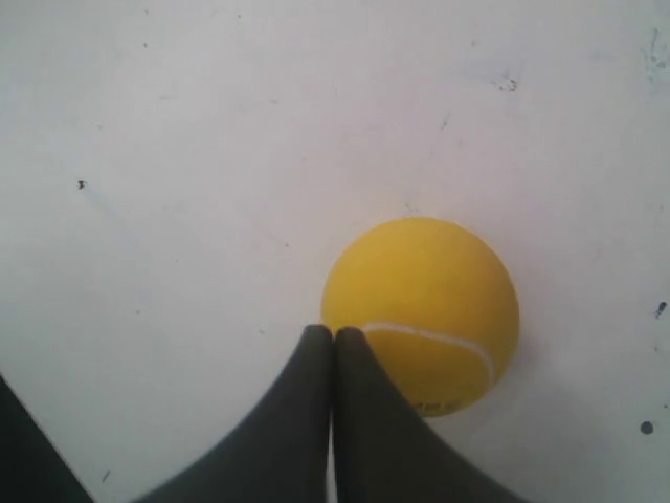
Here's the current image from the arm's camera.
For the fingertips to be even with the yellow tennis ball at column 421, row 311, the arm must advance 0.9 cm.
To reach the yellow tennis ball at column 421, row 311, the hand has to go right.
